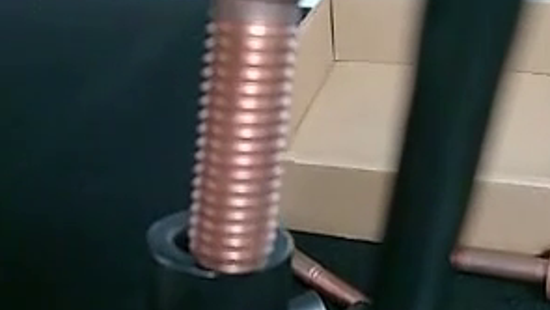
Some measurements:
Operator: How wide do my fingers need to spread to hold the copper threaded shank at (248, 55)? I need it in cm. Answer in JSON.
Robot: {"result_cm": 1.0}
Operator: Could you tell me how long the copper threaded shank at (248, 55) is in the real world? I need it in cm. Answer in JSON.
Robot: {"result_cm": 2.9}
